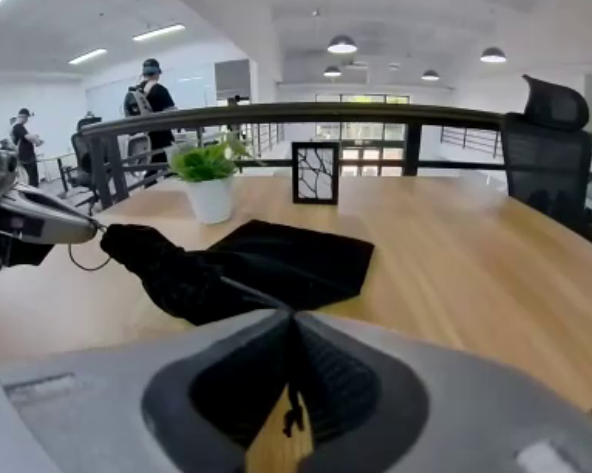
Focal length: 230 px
the bunched bag seen at (189, 271) camera range: 186 millimetres
